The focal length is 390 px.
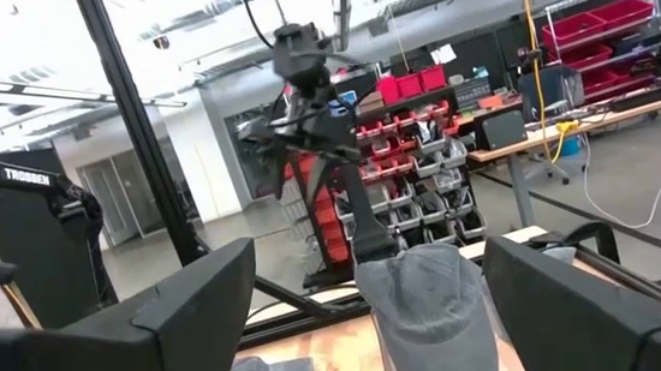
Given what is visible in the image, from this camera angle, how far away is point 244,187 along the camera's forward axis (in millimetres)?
5673

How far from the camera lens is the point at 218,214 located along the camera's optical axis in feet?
18.566

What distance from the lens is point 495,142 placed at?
2338 mm

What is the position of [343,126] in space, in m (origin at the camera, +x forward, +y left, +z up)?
(0.544, -0.018, 0.083)

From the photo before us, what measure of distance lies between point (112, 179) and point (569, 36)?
20.011ft

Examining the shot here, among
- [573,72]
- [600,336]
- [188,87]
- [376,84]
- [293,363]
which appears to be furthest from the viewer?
[188,87]

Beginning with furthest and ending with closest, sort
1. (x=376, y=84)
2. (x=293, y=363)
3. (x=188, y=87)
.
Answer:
1. (x=188, y=87)
2. (x=376, y=84)
3. (x=293, y=363)

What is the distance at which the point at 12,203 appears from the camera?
235.2cm

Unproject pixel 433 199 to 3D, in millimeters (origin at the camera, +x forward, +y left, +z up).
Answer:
(2439, -646, -91)

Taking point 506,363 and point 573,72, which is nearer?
point 506,363

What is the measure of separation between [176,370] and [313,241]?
9.949 feet

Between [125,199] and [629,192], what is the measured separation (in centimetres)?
566.8

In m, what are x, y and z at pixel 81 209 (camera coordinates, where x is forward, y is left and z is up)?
(0.768, 0.501, -0.048)

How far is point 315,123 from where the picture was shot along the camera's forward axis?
1.776ft

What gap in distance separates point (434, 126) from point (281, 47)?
6.426 ft

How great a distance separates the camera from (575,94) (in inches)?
143.79

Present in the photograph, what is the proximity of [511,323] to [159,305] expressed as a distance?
0.078 m

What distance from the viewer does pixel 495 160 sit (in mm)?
2427

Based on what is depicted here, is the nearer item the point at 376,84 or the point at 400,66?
the point at 376,84

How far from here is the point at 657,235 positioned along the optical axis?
229.7 centimetres

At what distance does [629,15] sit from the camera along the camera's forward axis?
14.366ft

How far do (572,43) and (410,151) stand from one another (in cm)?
345.4

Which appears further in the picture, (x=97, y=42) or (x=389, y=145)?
(x=389, y=145)
